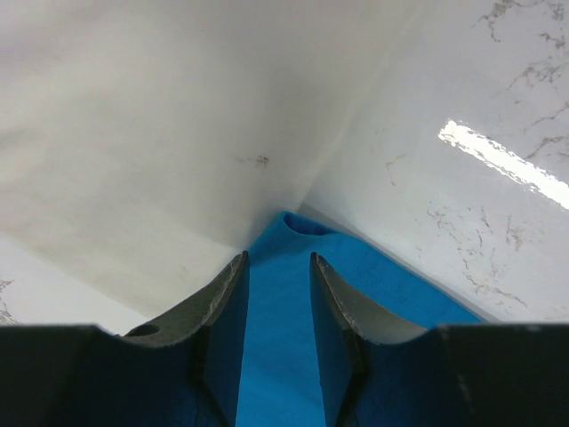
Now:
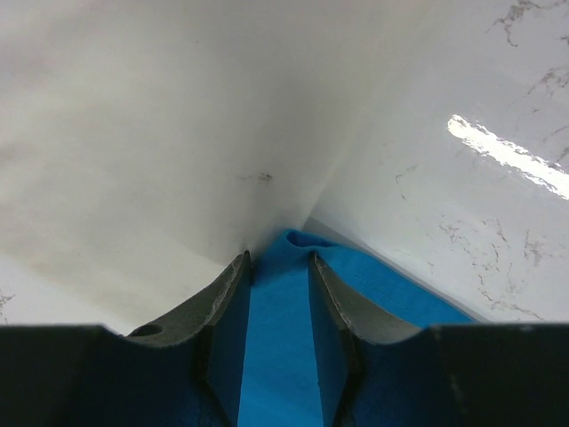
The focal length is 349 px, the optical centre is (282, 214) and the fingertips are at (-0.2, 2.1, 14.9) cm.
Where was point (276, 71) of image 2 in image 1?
[275, 61]
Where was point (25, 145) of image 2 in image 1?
[29, 130]
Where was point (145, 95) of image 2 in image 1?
[148, 82]
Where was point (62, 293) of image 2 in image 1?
[62, 276]
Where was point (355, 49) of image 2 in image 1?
[348, 43]
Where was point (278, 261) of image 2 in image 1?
[274, 243]
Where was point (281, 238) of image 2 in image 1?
[277, 220]
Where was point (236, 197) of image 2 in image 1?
[234, 179]
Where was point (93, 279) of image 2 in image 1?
[94, 260]
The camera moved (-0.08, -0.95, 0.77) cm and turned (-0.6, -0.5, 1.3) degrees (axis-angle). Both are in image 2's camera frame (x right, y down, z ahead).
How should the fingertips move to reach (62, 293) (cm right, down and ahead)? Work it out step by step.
In image 1: (62, 276)
Lens distortion: small
Without the rotation = (62, 276) rotated by (0.6, 0.5, -1.3) degrees = (68, 277)
Parallax in y = 277 - 293 = -16 px
Pixels from centre = 277 - 214 = 63 px
Depth = (focal length * move down - pixels from centre * move ahead) / parallax = (349 * (-0.95) - 63 * 0.77) / (-16) = (-331.55 - 48.51) / (-16) = -380.06 / (-16) = 23.8 cm
Right of the camera ~ -15.2 cm
Down from the camera ~ 5.4 cm
From the fingertips = (right, down, depth) - fingertips = (-15.2, 5.4, 23.8) - (-0.2, 2.1, 14.9) = (-15.0, 3.3, 8.9) cm
If I closed now, would that point be between the fingertips? no
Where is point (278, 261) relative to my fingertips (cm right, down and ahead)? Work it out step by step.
In image 1: (274, 243)
Lens distortion: small
Without the rotation = (274, 243) rotated by (0.6, 0.5, -1.3) degrees = (278, 239)
Parallax in y = 239 - 261 = -22 px
Pixels from centre = 239 - 214 = 25 px
Depth = (focal length * move down - pixels from centre * move ahead) / parallax = (349 * (-0.95) - 25 * 0.77) / (-22) = (-331.55 - 19.25) / (-22) = -350.8 / (-22) = 15.9 cm
Right of the camera = (x - centre x) * depth / focal length = (278 - 282) * 15.9 / 349 = -0.2 cm
Down from the camera = (y - centre y) * depth / focal length = (261 - 214) * 15.9 / 349 = 2.1 cm
From the fingertips = (right, down, depth) - fingertips = (-0.2, 2.1, 15.9) - (-0.2, 2.1, 14.9) = (0.0, 0.0, 1.0) cm
If I closed now, would that point be between the fingertips? maybe
